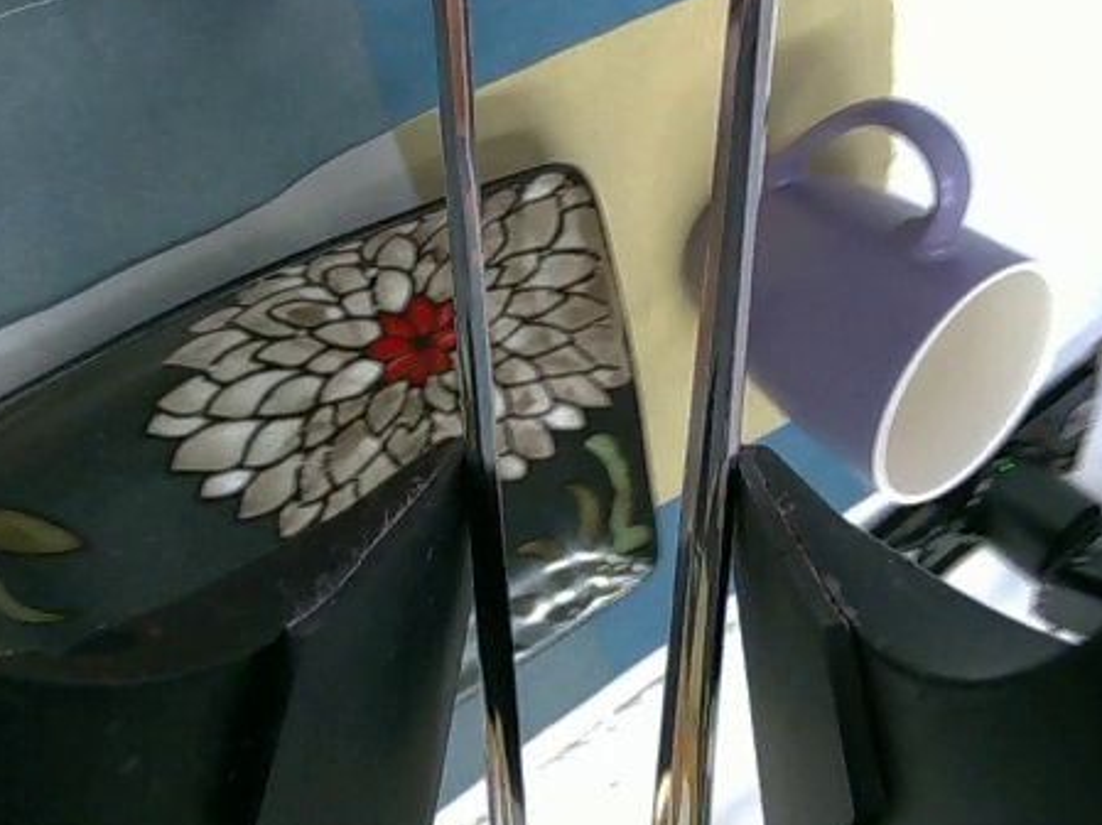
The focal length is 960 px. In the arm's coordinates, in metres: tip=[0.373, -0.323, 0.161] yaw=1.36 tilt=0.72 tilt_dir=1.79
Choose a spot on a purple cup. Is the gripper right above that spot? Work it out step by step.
Purple cup: pixel (901, 330)
Going straight down, the gripper lands at: (296, 181)
Gap right in the image ≈ 0.120 m
Gap up in the image ≈ -0.044 m
Image right, in the arm's axes = (cos(yaw), sin(yaw)) = (cos(1.36), sin(1.36)) = (0.209, 0.978)
Image up, in the arm's axes = (-sin(yaw), cos(yaw)) = (-0.978, 0.209)
Move = gap right × image right + gap up × image up = 0.120 × (0.209, 0.978) + (-0.044) × (-0.978, 0.209) = (0.068, 0.108) m
Target = tip + move = (0.373, -0.323) + (0.068, 0.108) = (0.441, -0.215) m
Distance to move = √(0.068² + 0.108²) = 0.128 m
Lined up (within 0.02 m)? 0.128 ≥ 0.02, so no
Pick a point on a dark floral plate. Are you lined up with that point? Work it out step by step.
Dark floral plate: pixel (251, 411)
Going straight down, the gripper lands at: (296, 181)
Gap right in the image ≈ -0.025 m
Gap up in the image ≈ -0.059 m
Image right, in the arm's axes = (cos(yaw), sin(yaw)) = (cos(1.36), sin(1.36)) = (0.209, 0.978)
Image up, in the arm's axes = (-sin(yaw), cos(yaw)) = (-0.978, 0.209)
Move = gap right × image right + gap up × image up = -0.025 × (0.209, 0.978) + (-0.059) × (-0.978, 0.209) = (0.052, -0.037) m
Target = tip + move = (0.373, -0.323) + (0.052, -0.037) = (0.425, -0.360) m
Distance to move = √(0.052² + (-0.037)²) = 0.064 m
Lined up (within 0.02 m)? 0.064 ≥ 0.02, so no
